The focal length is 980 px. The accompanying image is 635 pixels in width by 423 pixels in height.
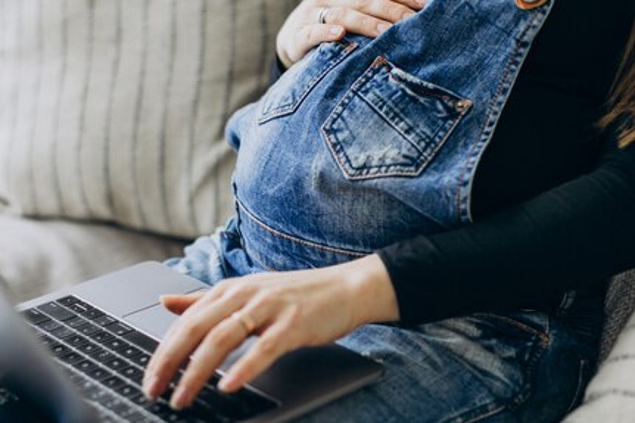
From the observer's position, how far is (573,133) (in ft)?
3.23

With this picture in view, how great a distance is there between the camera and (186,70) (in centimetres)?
142

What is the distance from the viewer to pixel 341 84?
1014 mm

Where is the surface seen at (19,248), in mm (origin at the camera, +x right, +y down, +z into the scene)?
(-445, 55, 1448)

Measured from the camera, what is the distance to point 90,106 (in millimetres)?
1460

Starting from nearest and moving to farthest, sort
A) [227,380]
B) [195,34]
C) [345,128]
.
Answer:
[227,380] < [345,128] < [195,34]

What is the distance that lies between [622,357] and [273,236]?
37 centimetres

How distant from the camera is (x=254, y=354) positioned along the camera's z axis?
0.80 m

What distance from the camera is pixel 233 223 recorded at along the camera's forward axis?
1.17m

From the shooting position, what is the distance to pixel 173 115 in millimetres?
1435

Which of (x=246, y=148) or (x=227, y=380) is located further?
(x=246, y=148)

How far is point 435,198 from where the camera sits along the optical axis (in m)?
0.94

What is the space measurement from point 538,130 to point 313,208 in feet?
0.77

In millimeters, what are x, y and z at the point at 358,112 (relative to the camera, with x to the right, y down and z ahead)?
(41, -99, 984)

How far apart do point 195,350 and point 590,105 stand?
47 centimetres

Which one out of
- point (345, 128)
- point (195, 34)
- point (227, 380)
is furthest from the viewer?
point (195, 34)

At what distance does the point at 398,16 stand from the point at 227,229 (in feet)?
1.06

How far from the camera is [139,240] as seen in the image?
1.52 metres

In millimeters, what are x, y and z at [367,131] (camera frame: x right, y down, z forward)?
(50, -79, 973)

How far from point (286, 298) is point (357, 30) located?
13.7 inches

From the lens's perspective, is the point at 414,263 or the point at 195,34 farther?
the point at 195,34

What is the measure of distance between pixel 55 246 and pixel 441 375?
0.76 meters

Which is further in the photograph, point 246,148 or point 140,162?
point 140,162
